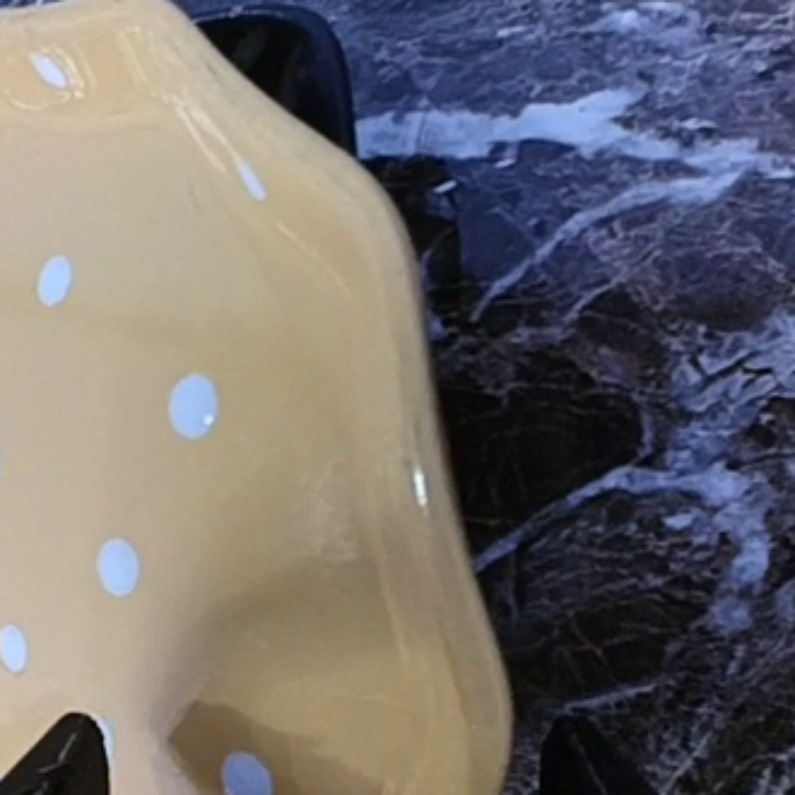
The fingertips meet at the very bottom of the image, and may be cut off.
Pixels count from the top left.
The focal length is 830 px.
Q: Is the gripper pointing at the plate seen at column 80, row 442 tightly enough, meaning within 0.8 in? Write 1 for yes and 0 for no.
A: 0
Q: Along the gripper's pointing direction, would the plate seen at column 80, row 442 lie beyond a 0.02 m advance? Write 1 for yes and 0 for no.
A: 1
